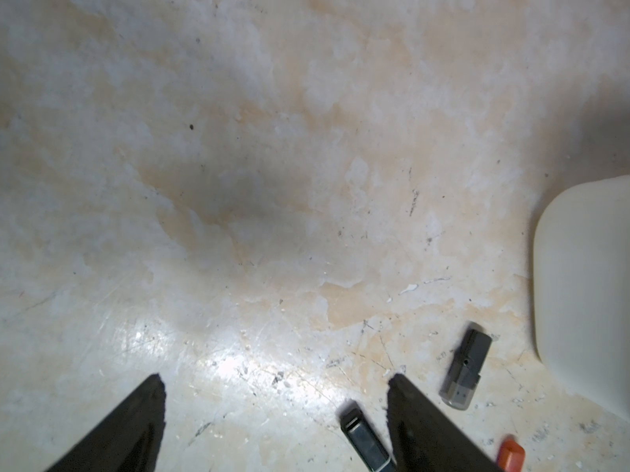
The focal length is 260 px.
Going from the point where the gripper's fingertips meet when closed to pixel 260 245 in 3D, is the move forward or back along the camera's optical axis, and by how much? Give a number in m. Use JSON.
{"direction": "forward", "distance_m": 0.060}

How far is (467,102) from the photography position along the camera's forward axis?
0.191 m

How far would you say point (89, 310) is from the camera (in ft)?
0.422

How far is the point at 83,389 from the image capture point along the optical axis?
0.130 meters

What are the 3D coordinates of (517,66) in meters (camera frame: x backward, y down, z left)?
(-0.202, -0.111, -0.140)

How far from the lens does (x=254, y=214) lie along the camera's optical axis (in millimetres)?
152

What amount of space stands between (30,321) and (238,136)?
14.2 centimetres

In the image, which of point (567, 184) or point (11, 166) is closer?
point (11, 166)

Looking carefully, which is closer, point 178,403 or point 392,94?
point 178,403

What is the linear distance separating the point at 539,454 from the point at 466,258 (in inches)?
6.80

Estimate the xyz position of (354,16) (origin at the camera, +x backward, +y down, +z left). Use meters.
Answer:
(-0.163, -0.124, -0.023)

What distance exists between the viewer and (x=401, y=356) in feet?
0.624

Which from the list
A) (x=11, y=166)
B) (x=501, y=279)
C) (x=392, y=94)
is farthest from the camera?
(x=501, y=279)

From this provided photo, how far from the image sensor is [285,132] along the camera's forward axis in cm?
15.5

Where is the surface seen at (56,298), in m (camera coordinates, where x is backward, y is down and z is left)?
(-0.124, 0.031, 0.135)

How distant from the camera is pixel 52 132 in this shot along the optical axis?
11.9 centimetres

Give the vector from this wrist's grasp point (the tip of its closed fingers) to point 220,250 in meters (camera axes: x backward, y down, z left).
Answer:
(-0.053, -0.043, 0.045)

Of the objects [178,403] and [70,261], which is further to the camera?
[178,403]

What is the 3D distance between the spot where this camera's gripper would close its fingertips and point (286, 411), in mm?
91

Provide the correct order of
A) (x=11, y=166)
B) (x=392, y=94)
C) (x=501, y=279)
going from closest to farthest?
(x=11, y=166), (x=392, y=94), (x=501, y=279)

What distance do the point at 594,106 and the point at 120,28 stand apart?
326mm

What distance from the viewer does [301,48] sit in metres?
0.154

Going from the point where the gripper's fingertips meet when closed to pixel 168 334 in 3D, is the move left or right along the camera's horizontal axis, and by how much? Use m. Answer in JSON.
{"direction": "left", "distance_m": 0.073}

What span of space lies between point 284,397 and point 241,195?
0.121 meters

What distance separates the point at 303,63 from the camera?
0.510 feet

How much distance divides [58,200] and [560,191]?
33.0 cm
